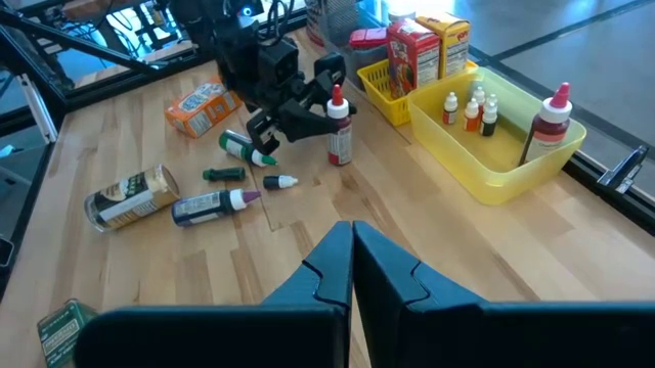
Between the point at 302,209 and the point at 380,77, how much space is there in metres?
0.264

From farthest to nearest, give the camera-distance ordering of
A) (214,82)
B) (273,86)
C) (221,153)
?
(214,82), (221,153), (273,86)

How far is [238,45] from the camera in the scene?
0.448m

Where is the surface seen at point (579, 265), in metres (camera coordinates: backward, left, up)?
(-0.326, -0.253, -0.083)

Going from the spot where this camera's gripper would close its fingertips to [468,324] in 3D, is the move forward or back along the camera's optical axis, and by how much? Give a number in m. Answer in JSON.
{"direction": "back", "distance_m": 0.069}

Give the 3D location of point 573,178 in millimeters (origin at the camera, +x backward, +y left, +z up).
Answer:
(-392, -297, 4)

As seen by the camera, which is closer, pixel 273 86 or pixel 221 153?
pixel 273 86

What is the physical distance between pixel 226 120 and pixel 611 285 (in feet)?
1.930

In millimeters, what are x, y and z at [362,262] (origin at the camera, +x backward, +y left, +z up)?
(-88, -10, -21)

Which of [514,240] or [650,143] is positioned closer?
[514,240]

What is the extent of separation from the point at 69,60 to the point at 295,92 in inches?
28.89

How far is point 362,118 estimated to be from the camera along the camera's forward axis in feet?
1.788

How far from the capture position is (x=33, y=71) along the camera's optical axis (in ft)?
2.259

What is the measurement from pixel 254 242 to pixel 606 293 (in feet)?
1.214

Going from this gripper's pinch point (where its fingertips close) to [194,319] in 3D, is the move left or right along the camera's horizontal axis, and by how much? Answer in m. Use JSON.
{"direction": "left", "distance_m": 0.024}

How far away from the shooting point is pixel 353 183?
45.5 centimetres

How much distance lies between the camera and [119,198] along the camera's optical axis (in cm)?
44.8

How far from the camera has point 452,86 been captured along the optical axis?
0.474m

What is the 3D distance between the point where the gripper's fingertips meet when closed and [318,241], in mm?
300

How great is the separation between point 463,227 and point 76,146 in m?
0.725

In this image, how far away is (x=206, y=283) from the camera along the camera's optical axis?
0.394 m

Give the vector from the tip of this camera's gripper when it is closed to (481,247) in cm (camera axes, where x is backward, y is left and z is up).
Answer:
(-24.9, -15.9, -5.3)

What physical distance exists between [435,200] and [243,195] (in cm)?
24.9

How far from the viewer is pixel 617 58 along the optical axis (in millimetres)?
1849

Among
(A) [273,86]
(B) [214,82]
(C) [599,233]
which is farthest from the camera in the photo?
(B) [214,82]

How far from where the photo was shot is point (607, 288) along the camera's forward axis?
30.7 centimetres

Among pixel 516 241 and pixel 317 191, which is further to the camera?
pixel 317 191
